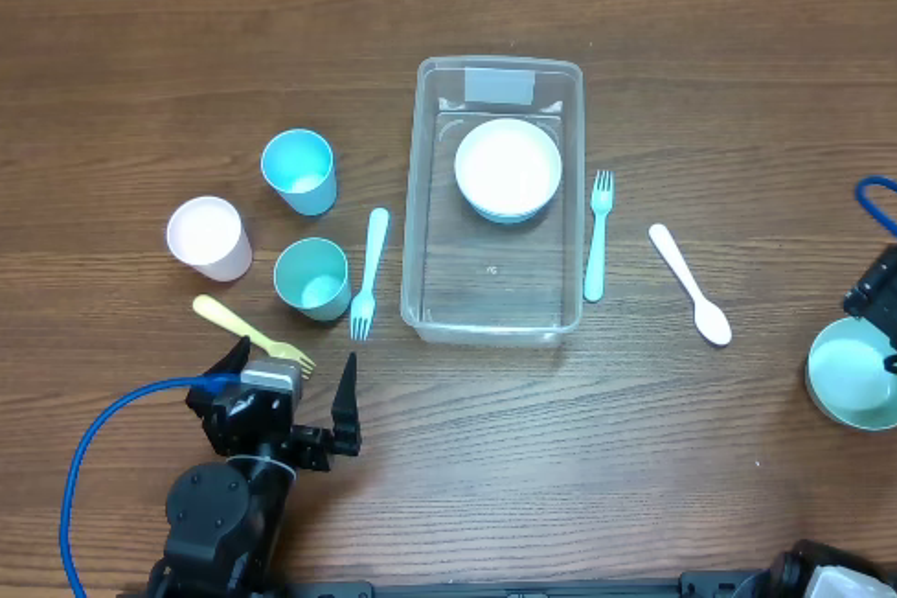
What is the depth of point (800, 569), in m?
0.70
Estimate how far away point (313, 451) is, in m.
0.70
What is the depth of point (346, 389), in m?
0.72
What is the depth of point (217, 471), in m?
0.59
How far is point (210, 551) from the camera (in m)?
0.56
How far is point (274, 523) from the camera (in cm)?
66.4
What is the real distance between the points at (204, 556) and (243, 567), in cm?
7.5
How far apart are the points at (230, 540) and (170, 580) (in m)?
0.08
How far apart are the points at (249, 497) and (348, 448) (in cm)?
15.8
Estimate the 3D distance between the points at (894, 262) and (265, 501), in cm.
54.2
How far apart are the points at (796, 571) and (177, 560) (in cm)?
49.1
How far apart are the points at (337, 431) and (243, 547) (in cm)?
13.1
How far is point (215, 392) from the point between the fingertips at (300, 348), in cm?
8.7
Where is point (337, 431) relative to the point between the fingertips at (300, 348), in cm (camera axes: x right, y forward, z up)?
4.4, -5.6, -6.4
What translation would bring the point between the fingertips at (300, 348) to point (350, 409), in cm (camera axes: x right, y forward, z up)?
5.7, -7.0, -4.3
